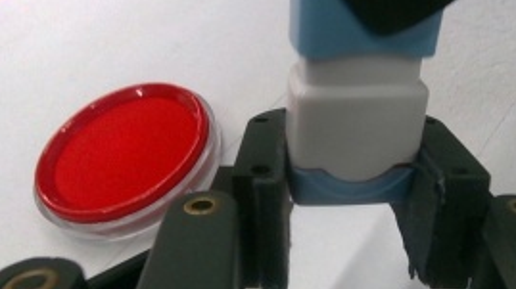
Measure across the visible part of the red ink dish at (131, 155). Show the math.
Physical size: about 7.7 cm
Edge pixels: (47, 217), (207, 103)
Size in the image = sqrt((207 - 47)^2 + (217 - 103)^2) = 196 px
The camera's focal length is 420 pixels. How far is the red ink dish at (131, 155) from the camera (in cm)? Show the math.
Distance from the camera = focal length * physical size / size in the image = 420 * 7.7 / 196 = 16.5 cm
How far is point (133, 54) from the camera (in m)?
0.246
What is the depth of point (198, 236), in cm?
6.7
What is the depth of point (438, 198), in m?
0.075
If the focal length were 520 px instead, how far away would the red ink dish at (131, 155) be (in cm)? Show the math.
Distance from the camera = focal length * physical size / size in the image = 520 * 7.7 / 196 = 20.4 cm
